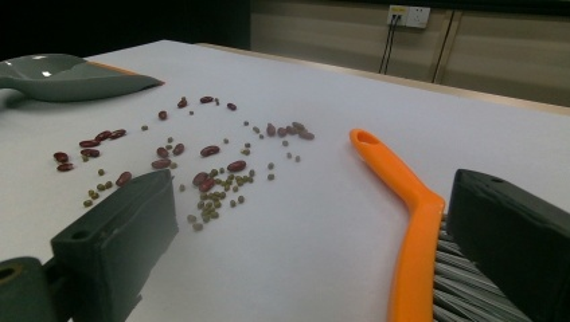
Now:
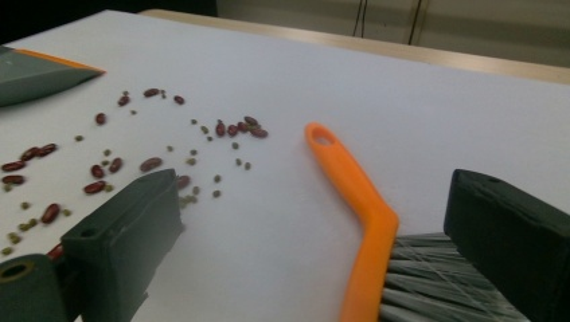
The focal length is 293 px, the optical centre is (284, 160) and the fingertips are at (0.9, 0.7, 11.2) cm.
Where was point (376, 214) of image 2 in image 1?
[422, 199]
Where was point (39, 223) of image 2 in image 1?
[114, 185]
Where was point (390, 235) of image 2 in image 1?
[437, 217]
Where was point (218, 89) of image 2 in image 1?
[266, 101]
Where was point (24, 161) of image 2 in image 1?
[99, 141]
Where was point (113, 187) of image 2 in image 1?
[177, 165]
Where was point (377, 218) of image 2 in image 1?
[423, 202]
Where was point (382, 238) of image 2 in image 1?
[430, 220]
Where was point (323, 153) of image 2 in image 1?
[368, 151]
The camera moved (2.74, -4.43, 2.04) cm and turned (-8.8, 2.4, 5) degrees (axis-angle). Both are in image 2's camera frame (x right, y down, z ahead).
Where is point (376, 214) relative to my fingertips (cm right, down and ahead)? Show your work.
Same point in image 1: (422, 199)
Lens distortion: small
Corrected for the turn = (422, 199) rotated by (8.8, -2.4, -5) degrees = (407, 142)
Shift in y = 142 - 214 = -72 px
Pixels from centre = 142 - 160 = -18 px
Depth = (focal length × move down - pixels from centre × move ahead) / shift = (293 × (-4.43) - (-18) × 2.04) / (-72) = (-1297.99 - (-36.72)) / (-72) = -1261.27 / (-72) = 17.5 cm
Right of the camera = (x - centre x) × depth / focal length = (376 - 284) × 17.5 / 293 = 5.5 cm
Down from the camera = (y - centre y) × depth / focal length = (214 - 160) × 17.5 / 293 = 3.2 cm
From the fingertips = (right, down, depth) - fingertips = (5.5, 3.2, 17.5) - (0.9, 0.7, 11.2) = (4.6, 2.5, 6.3) cm
Is that point where the fingertips would close? no
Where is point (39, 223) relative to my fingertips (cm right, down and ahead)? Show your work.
Same point in image 1: (114, 185)
Lens distortion: small
Corrected for the turn = (114, 185) rotated by (8.8, -2.4, -5) degrees = (99, 156)
Shift in y = 156 - 223 = -67 px
Pixels from centre = 156 - 160 = -4 px
Depth = (focal length × move down - pixels from centre × move ahead) / shift = (293 × (-4.43) - (-4) × 2.04) / (-67) = (-1297.99 - (-8.16)) / (-67) = -1289.83 / (-67) = 19.3 cm
Right of the camera ≈ -16.3 cm
Down from the camera ≈ 4.2 cm
From the fingertips = (right, down, depth) - fingertips = (-16.3, 4.2, 19.3) - (0.9, 0.7, 11.2) = (-17.2, 3.5, 8.1) cm
Is that point where the fingertips would close? no
